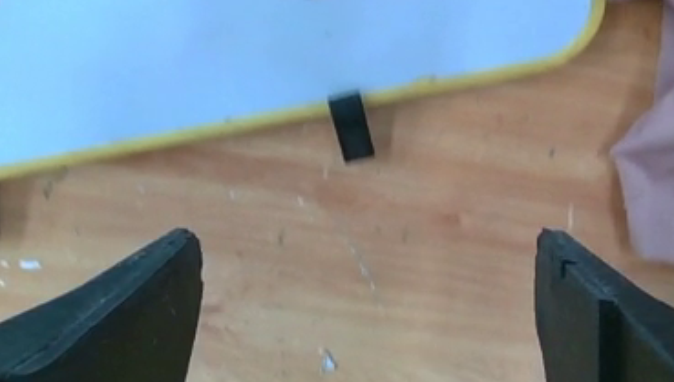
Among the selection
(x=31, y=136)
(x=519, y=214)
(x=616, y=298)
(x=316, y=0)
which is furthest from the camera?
(x=519, y=214)

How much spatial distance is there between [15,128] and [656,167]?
0.25 meters

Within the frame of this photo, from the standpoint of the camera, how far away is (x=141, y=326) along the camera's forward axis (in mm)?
117

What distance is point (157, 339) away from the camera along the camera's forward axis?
12.5 centimetres

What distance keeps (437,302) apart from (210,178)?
0.11 meters

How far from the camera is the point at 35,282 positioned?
33.7 cm

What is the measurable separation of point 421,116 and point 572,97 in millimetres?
67

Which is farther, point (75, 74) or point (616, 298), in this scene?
point (75, 74)

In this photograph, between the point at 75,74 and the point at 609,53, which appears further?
the point at 609,53

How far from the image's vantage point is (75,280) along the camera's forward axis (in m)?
0.34

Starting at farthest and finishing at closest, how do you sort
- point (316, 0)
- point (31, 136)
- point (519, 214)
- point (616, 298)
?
point (519, 214)
point (31, 136)
point (316, 0)
point (616, 298)

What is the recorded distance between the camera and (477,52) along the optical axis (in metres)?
0.30

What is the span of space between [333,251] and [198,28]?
0.11 m

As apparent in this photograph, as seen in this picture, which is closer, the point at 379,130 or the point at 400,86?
the point at 400,86

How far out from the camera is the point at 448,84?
31.1cm

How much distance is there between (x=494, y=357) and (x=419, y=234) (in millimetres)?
58

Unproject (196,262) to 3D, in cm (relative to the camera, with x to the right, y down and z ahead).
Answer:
(-2.6, 1.3, 15.0)

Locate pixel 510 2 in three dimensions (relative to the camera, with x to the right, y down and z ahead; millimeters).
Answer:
(66, -71, 287)

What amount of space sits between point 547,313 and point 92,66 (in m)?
0.21

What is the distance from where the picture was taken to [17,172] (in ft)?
1.04

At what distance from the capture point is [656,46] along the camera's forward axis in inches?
13.18

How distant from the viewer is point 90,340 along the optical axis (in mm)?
99

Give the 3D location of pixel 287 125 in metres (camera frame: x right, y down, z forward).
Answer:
(-0.020, -0.029, 0.340)
